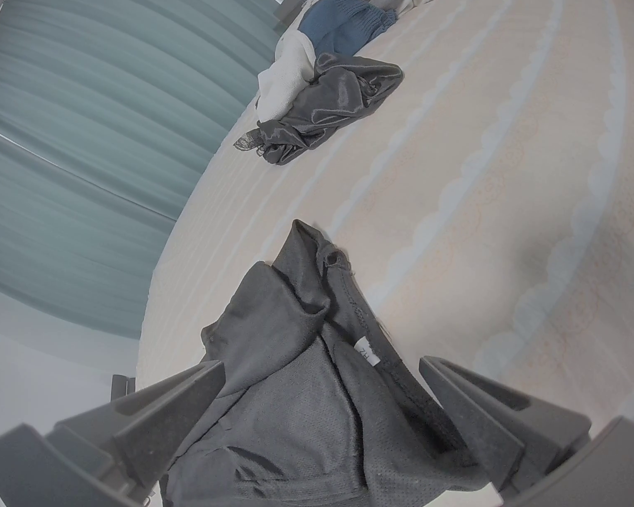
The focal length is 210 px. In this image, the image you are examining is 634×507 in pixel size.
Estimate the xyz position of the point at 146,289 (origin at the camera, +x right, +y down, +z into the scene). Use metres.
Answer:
(-1.610, 0.334, 1.693)

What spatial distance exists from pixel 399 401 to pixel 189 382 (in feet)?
0.339

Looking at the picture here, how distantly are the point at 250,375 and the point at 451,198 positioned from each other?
0.687 feet

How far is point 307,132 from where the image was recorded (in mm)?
265

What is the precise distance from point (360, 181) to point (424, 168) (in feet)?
0.194

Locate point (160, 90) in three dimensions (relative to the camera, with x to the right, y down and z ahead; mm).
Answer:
(-983, -1024, 958)

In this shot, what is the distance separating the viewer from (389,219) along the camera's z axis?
15.4 cm

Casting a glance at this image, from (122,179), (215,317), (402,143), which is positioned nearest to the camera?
(402,143)

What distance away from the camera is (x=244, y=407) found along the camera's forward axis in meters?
0.169

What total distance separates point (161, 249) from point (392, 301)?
1959 mm

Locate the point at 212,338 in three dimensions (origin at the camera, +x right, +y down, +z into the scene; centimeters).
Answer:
(-13.0, 10.5, 24.0)

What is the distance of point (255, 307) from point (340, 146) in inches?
7.87

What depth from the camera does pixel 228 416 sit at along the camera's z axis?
18.2 cm

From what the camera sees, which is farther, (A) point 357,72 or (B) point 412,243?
(A) point 357,72

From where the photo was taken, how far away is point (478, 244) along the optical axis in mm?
103

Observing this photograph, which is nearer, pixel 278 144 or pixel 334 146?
pixel 334 146

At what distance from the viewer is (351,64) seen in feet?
0.683

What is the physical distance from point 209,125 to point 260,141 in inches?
50.62

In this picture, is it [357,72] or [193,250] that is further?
[193,250]

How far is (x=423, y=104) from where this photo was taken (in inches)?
6.56

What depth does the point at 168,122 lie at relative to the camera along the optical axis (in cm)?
109.5

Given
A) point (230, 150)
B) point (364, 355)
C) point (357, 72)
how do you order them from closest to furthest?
1. point (364, 355)
2. point (357, 72)
3. point (230, 150)

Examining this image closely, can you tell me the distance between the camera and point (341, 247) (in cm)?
17.7
